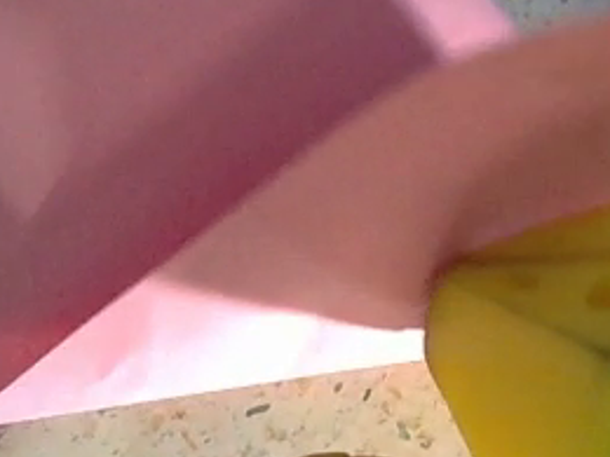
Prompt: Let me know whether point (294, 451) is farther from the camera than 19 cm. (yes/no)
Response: No

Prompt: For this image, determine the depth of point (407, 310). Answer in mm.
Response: Around 127 mm

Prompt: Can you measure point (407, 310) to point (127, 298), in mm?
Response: Around 38 mm

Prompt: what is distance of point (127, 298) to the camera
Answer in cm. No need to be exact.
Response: Around 12 cm

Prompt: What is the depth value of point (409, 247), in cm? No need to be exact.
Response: Around 12 cm

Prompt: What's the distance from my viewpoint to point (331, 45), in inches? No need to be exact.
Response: Around 5 in

